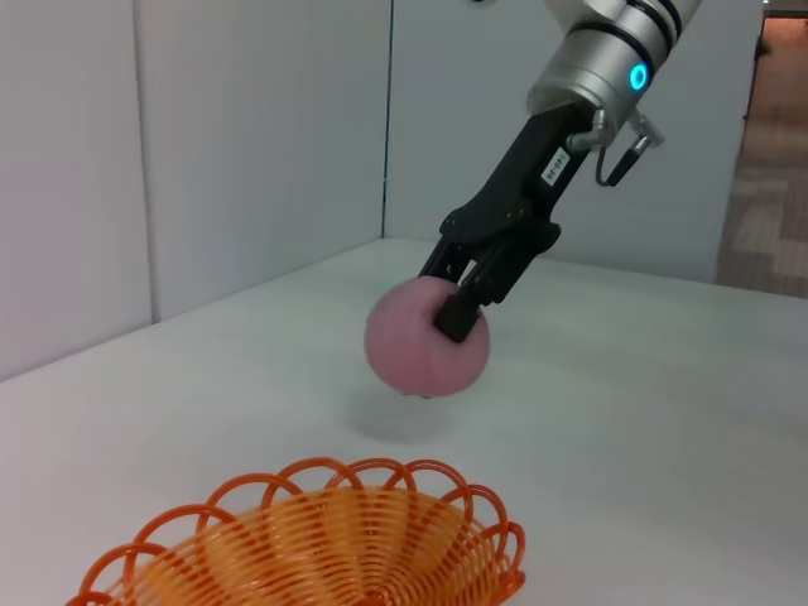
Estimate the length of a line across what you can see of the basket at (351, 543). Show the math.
Actual size ≈ 13.9 cm
Opposite edges: (140, 532), (523, 532)
Size in the image = 523 - 140 = 383 px
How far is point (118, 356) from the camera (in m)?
0.544
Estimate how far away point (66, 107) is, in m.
0.502
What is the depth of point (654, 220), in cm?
81.3
